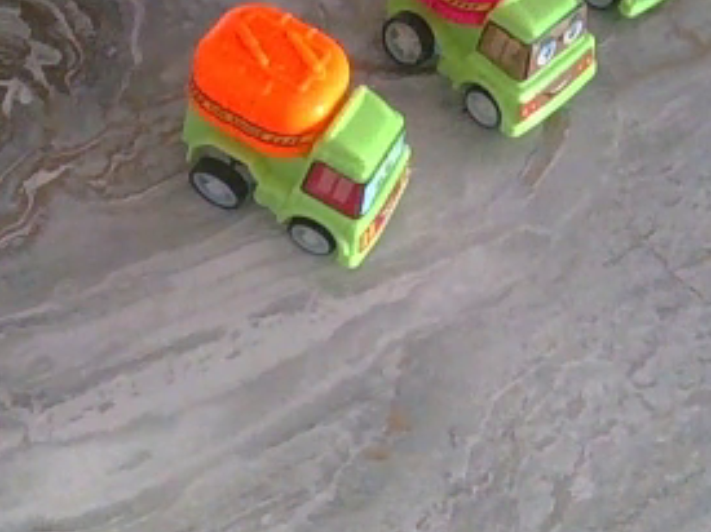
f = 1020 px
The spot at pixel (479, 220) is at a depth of 23.1 centimetres.
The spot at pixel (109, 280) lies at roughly 20.8 centimetres from the camera.
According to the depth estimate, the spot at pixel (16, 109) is 22.0 centimetres from the camera.
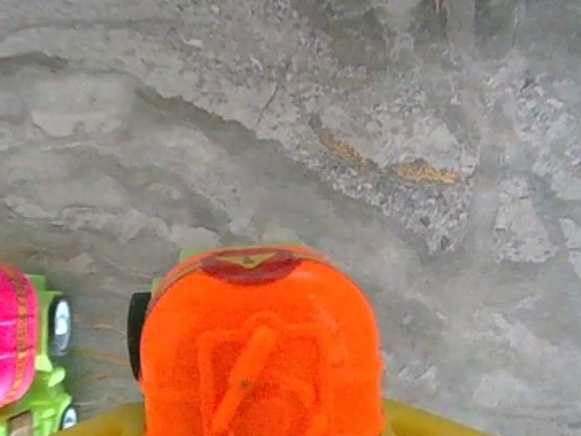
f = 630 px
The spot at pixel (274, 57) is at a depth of 14.7 centimetres.
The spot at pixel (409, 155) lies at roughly 14.9 centimetres from the camera.
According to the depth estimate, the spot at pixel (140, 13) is 14.6 centimetres from the camera.
